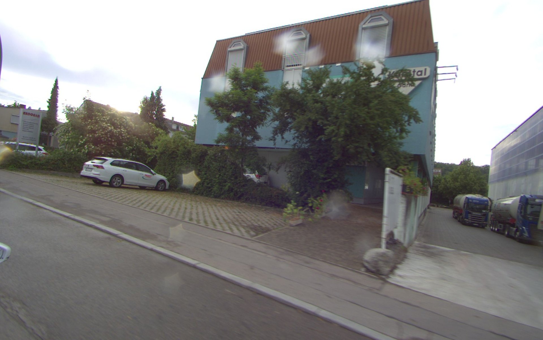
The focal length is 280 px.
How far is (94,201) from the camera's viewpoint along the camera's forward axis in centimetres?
883

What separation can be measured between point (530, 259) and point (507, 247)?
416 cm

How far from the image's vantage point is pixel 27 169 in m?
15.7

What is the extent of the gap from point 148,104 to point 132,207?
38285 mm

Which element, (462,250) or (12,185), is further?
(462,250)

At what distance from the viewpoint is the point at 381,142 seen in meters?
9.92

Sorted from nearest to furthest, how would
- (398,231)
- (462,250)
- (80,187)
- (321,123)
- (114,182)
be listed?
(398,231) < (321,123) < (80,187) < (462,250) < (114,182)

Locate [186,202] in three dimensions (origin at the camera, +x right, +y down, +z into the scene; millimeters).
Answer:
(-3556, 982, 11456)

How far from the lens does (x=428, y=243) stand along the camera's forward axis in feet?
44.4

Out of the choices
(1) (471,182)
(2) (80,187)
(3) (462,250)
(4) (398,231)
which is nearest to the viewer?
(4) (398,231)

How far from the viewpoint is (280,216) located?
423 inches

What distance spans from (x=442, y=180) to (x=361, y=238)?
7738 centimetres

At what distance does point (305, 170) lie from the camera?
12224 millimetres

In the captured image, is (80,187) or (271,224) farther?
(80,187)

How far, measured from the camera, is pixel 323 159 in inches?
508

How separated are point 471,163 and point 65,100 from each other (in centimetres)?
7983

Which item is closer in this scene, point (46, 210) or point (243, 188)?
point (46, 210)

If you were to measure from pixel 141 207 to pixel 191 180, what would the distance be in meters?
8.03

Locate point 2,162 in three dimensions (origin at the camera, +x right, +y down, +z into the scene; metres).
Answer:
(-14.41, -0.78, 14.87)

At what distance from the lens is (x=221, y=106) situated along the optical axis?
14.2 metres

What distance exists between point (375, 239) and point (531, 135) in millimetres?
39155

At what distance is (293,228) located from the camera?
7691 mm

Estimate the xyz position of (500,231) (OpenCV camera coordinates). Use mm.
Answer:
(22839, 5191, 27959)
